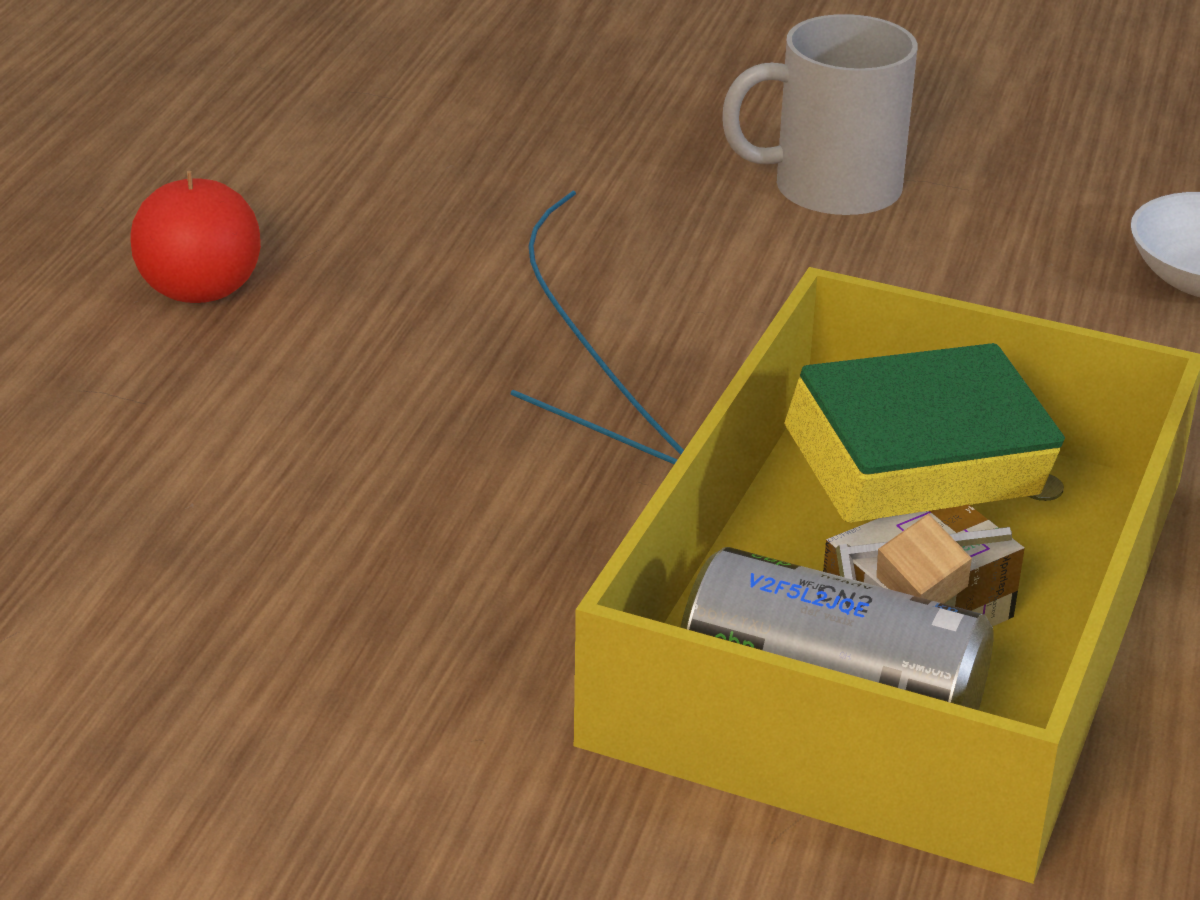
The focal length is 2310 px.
distance between point x=543, y=368 and the sponge at x=922, y=431 = 260 millimetres
camera-to-sponge at x=922, y=431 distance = 1033 millimetres
the mug at x=836, y=113 depth from viewpoint = 1328 millimetres
depth at the cube at x=924, y=562 = 980 millimetres
point x=1088, y=705 camera depth = 964 millimetres
